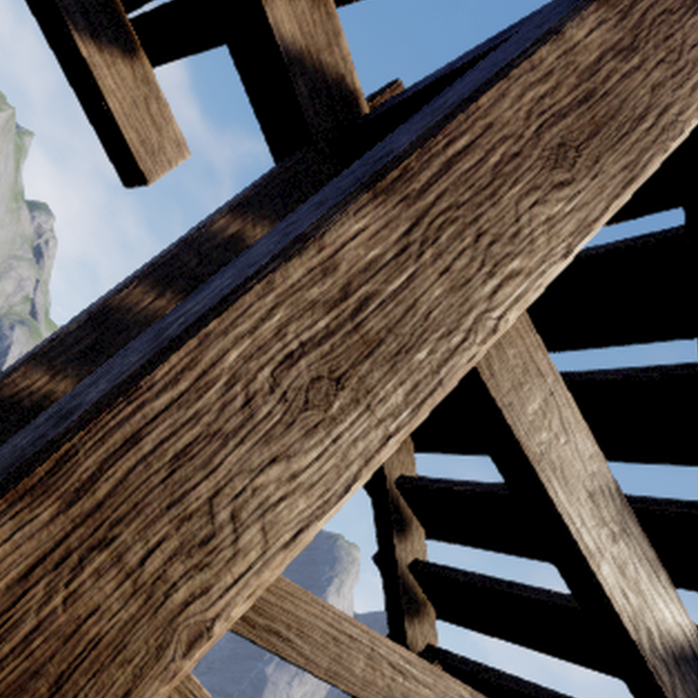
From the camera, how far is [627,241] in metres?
2.30

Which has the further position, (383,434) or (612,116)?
(612,116)

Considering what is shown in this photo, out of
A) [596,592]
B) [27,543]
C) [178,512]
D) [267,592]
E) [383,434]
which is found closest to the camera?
[27,543]

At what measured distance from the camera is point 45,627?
778mm

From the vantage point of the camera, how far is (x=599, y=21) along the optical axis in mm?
1546

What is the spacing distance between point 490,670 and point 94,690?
239 cm

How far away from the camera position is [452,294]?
1.25 metres

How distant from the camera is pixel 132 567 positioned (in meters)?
0.85

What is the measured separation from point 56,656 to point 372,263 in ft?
2.38

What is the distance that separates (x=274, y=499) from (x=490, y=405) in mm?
636

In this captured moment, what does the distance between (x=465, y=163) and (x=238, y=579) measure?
0.79 metres

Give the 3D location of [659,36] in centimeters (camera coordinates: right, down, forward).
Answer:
(60, -62, 167)

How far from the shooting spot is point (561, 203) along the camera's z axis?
4.71ft

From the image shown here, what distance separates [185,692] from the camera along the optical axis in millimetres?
1132

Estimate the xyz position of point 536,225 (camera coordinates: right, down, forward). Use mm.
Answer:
(315, -210, 1389)

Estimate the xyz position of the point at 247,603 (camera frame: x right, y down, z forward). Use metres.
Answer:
(-0.15, 0.36, 0.96)

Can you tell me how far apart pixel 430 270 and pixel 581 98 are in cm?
52

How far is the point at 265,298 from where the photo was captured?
1018 millimetres

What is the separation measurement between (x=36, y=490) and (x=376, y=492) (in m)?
2.44

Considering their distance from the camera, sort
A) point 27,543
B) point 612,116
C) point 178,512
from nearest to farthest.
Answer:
point 27,543 → point 178,512 → point 612,116

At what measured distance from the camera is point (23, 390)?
2.09 m

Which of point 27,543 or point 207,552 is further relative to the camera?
point 207,552

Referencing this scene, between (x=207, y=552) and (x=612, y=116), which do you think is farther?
(x=612, y=116)
